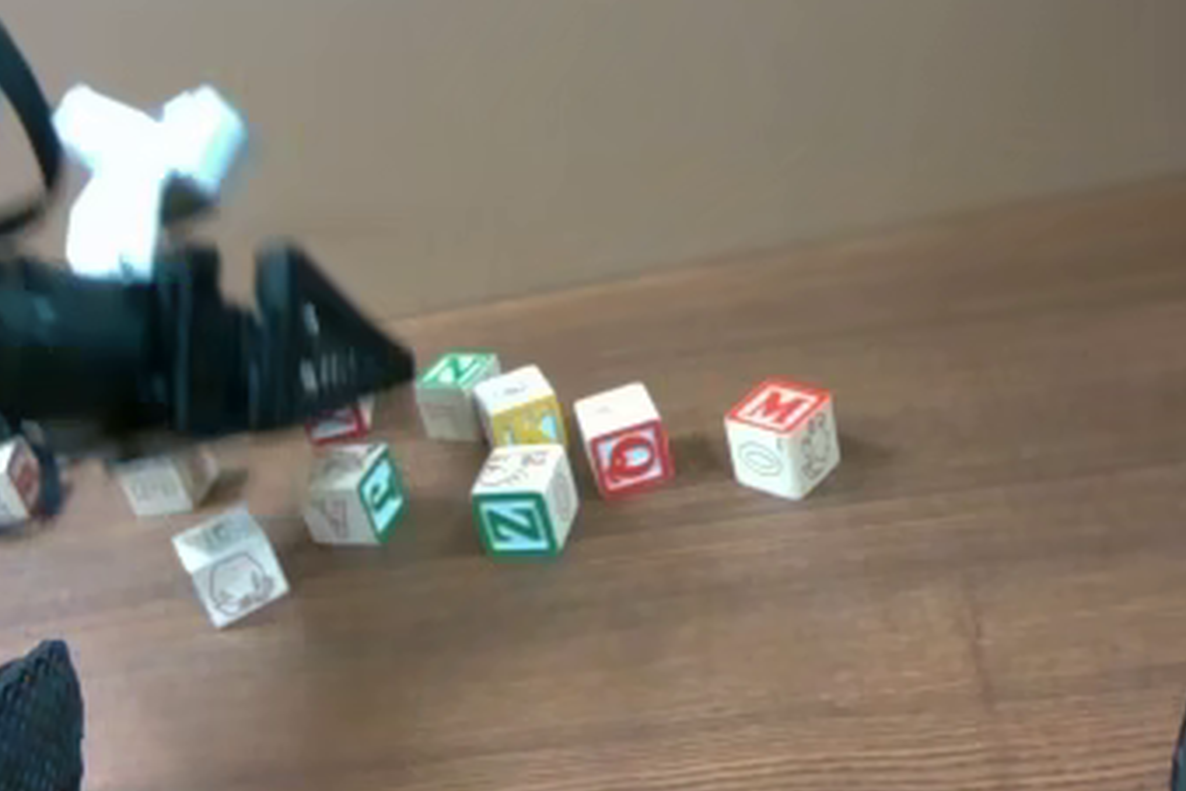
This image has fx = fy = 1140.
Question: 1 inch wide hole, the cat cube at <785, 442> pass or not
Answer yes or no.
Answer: no

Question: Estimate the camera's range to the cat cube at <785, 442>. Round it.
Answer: 16 inches

